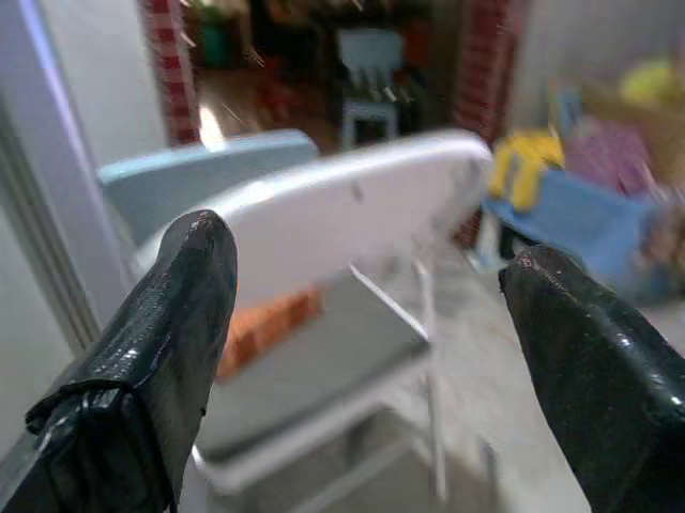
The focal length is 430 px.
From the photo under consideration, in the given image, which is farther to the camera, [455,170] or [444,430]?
[444,430]

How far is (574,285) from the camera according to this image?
7.8 cm

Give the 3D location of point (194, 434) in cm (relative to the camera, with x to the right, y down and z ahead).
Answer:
(-2.5, 3.1, 7.3)

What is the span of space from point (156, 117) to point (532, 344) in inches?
39.78

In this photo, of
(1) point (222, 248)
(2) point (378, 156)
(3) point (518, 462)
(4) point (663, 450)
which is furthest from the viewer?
(3) point (518, 462)

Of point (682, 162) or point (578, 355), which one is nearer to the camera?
point (578, 355)

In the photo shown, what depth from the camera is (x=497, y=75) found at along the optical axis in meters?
1.233

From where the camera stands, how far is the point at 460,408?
0.976 meters

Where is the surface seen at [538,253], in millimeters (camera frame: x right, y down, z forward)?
(43, 0, 93)

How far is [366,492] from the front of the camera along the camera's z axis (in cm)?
82.7

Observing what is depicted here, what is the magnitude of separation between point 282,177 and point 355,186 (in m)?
0.069

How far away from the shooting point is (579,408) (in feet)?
0.240

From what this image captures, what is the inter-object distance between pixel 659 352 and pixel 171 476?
0.243ft

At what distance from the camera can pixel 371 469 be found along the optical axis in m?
0.852

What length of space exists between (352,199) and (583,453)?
13.62 inches

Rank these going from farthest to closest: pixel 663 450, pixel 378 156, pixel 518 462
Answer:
pixel 518 462, pixel 378 156, pixel 663 450

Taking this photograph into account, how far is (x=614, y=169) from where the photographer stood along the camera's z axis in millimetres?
1037

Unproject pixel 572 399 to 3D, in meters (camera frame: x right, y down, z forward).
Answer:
(0.040, 0.026, 0.075)

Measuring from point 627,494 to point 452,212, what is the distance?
1.776ft

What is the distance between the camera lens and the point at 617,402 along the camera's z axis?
0.065 metres

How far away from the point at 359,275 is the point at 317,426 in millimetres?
308

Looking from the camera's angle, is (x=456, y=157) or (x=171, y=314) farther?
(x=456, y=157)

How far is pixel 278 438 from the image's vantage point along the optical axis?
1.782 feet
